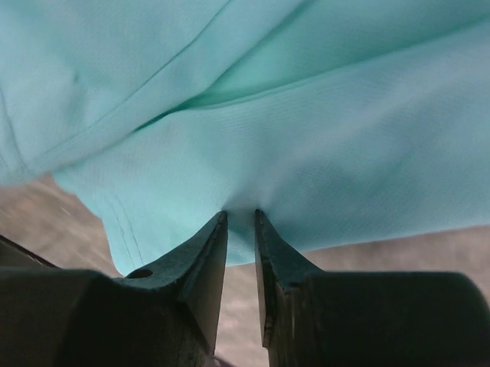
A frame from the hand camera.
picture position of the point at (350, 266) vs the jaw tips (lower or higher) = Lower
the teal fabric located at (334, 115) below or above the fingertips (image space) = Above
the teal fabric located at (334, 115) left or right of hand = Right
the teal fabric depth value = 11 cm
